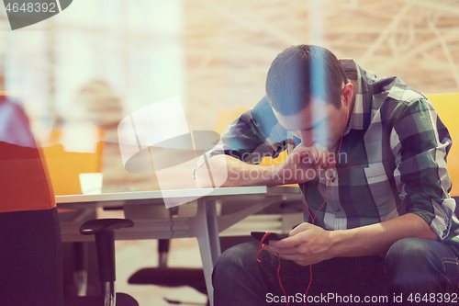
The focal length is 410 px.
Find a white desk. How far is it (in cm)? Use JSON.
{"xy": [181, 223], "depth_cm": 138.7}
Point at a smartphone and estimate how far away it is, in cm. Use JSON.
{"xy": [269, 237], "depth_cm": 97.0}
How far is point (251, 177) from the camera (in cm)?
117.5
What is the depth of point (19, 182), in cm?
102.4
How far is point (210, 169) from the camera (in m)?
1.238
